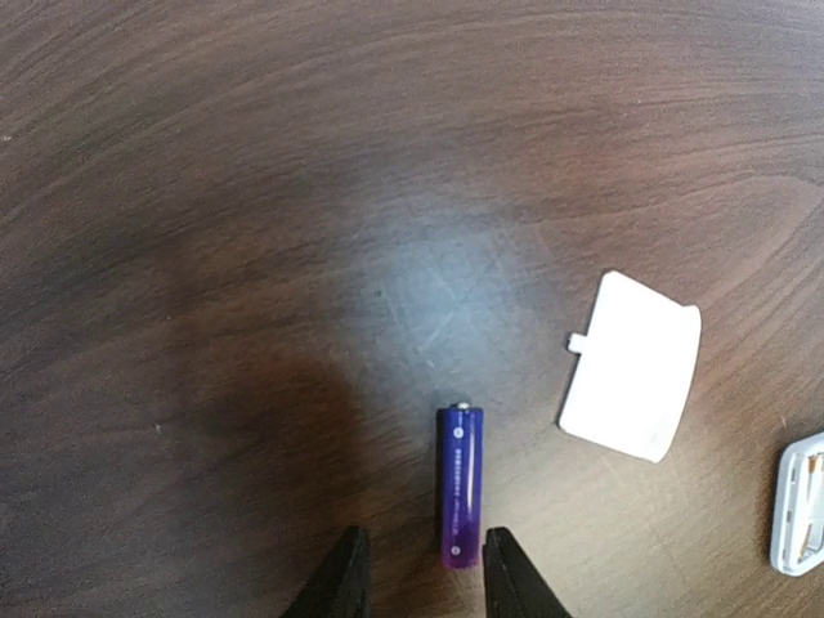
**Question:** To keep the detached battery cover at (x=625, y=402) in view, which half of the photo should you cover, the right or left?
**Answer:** Left.

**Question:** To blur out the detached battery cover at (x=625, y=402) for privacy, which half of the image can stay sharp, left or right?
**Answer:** Left.

